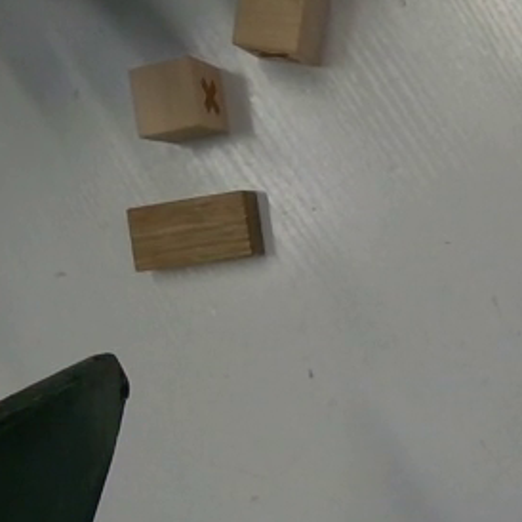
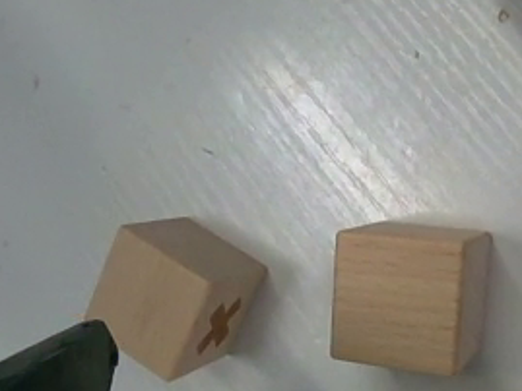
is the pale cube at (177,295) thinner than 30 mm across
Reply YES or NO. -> NO.
